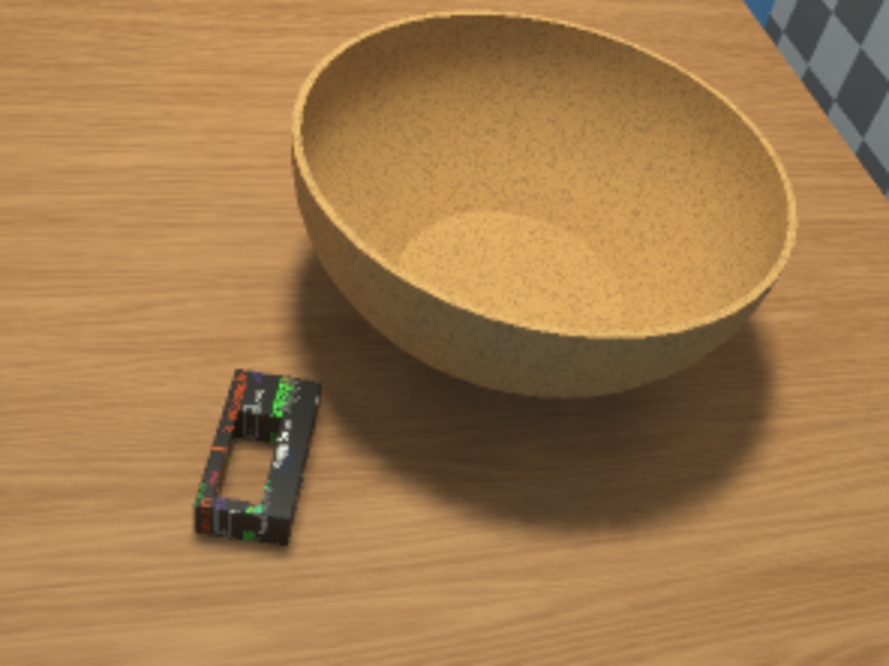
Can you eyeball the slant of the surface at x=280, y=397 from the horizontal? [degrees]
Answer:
0°.
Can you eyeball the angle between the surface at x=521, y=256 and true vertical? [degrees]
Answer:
90°.
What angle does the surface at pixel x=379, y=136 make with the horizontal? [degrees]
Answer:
57°.
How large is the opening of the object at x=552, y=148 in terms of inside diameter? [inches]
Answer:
7.9 inches.
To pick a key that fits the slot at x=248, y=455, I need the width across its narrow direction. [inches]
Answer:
0.7 inches.
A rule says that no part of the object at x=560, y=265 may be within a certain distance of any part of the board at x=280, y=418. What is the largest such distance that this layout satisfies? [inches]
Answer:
1.2 inches.
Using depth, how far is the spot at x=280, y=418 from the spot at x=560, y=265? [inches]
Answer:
6.5 inches.
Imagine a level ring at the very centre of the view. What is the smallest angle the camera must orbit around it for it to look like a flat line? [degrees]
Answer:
46°.
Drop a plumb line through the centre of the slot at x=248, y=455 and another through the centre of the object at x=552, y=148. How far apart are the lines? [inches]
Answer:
6.0 inches.
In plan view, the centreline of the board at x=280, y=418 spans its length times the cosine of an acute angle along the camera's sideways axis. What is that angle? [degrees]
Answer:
85°.
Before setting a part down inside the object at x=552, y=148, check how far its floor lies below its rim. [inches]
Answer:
3.2 inches.
